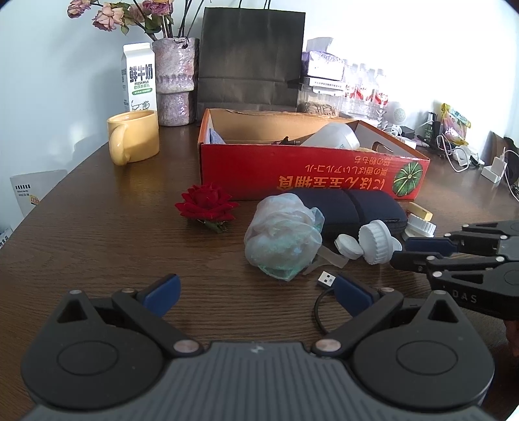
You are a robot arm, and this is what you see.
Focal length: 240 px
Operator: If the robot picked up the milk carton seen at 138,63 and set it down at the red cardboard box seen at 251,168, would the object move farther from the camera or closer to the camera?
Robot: closer
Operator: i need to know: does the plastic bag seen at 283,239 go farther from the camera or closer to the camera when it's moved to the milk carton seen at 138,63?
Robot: farther
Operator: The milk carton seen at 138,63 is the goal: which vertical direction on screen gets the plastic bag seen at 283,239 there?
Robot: up
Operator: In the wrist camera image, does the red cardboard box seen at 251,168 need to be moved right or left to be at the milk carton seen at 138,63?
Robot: left
